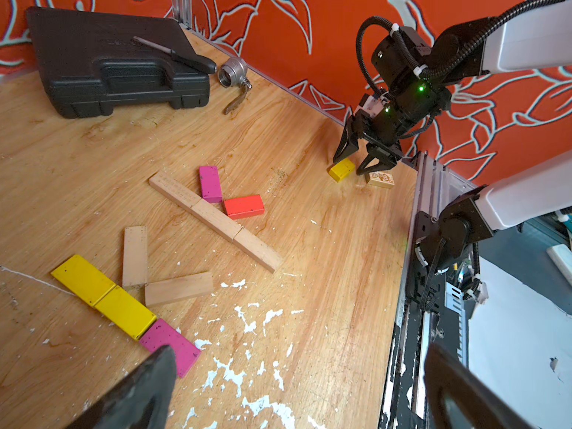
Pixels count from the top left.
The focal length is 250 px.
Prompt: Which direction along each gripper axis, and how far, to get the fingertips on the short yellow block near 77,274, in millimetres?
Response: left 252, down 95, forward 161

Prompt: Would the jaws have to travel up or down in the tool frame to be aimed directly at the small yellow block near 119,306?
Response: down

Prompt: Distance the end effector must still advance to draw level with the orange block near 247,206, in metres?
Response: 0.300

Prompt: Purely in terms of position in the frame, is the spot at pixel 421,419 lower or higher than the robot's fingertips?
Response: lower

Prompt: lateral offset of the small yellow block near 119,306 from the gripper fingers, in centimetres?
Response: left 20.2

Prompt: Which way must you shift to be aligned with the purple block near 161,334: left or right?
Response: left

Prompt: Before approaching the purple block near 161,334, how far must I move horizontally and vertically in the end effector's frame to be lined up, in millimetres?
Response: left 155, down 148

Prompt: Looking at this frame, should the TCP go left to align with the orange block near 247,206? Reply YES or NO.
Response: YES

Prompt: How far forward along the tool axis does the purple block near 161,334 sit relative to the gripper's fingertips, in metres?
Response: 0.128

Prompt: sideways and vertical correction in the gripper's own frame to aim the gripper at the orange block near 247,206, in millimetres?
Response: left 84, down 81

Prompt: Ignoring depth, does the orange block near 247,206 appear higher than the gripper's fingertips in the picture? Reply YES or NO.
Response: YES

